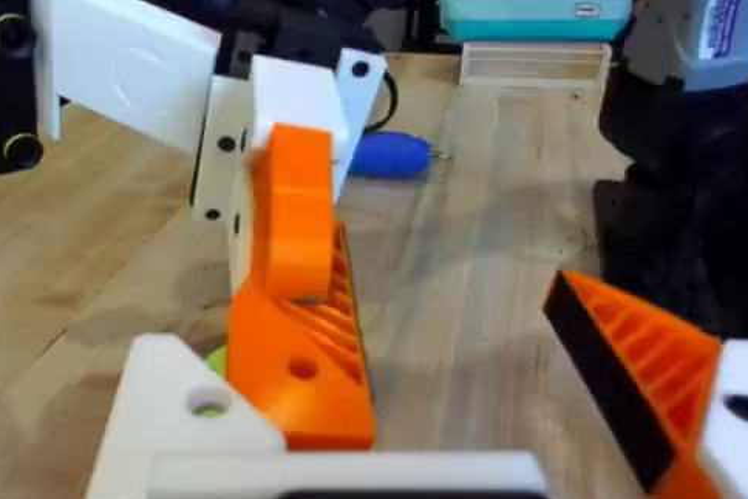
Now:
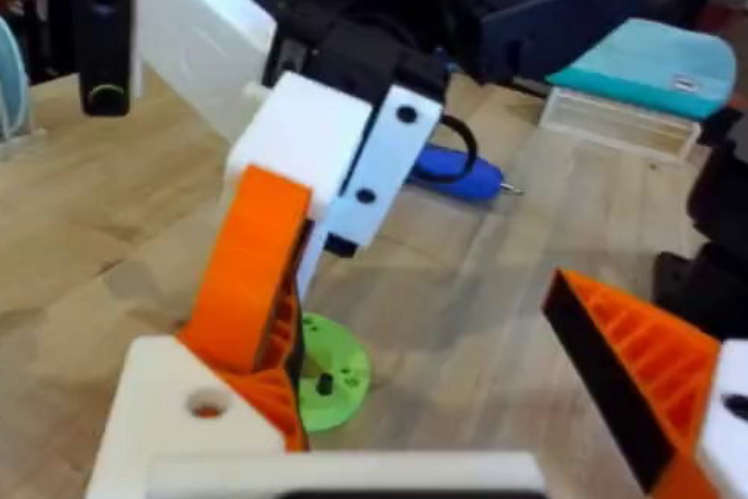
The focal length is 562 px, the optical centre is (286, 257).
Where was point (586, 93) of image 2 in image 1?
[496, 41]
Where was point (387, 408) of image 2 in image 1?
hidden
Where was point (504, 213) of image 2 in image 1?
[439, 181]
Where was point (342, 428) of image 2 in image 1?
hidden
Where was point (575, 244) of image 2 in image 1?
[514, 194]
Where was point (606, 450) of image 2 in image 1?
[577, 396]
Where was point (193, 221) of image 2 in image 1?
[133, 269]
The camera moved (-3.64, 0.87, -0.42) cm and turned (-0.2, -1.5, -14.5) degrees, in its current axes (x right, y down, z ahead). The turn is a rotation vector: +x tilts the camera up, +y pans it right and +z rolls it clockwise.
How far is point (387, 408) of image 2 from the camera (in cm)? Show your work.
In image 1: hidden, so can't triangulate
Depth by eye ≈ 35.4 cm
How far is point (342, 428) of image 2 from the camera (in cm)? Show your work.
In image 1: hidden, so can't triangulate
Depth by eye ≈ 33.6 cm
